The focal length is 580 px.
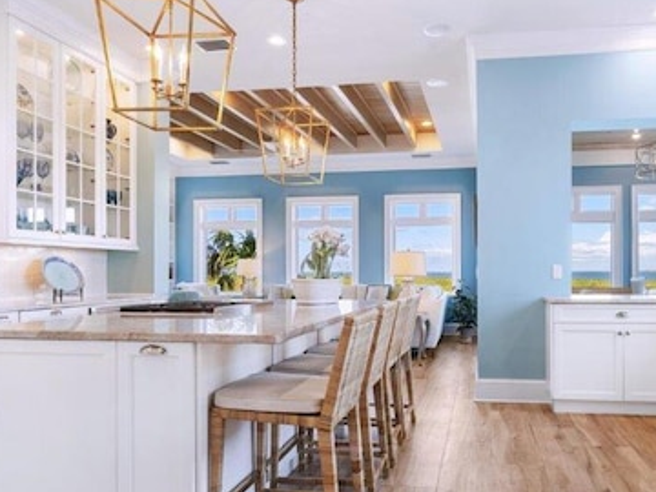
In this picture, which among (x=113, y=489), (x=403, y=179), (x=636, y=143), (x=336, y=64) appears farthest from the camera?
(x=403, y=179)

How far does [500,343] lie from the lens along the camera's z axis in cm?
445

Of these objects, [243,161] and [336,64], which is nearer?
[336,64]

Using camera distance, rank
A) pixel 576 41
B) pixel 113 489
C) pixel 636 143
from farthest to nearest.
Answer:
pixel 636 143
pixel 576 41
pixel 113 489

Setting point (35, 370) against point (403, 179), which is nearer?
point (35, 370)

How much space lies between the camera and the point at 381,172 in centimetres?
964

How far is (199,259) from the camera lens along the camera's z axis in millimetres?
10623

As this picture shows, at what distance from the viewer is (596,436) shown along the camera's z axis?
3.39m

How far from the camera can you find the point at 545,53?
4.50m

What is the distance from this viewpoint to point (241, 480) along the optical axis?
8.00ft

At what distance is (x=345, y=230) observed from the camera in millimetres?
9781

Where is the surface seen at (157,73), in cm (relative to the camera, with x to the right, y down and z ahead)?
(-59, -61, 224)

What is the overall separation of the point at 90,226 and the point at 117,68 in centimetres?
141

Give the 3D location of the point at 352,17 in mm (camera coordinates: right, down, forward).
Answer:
(208, -1669, 4428)

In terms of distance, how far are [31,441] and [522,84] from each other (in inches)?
158

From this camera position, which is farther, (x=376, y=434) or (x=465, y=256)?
(x=465, y=256)

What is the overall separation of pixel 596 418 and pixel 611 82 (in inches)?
101

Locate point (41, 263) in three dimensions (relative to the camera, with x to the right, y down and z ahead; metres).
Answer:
(-2.19, 0.15, 4.92)

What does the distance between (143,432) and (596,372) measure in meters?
3.15

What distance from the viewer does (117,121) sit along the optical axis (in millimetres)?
5500

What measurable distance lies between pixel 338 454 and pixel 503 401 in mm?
1806

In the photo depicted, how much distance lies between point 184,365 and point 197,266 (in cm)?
877

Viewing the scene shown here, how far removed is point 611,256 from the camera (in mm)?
7992
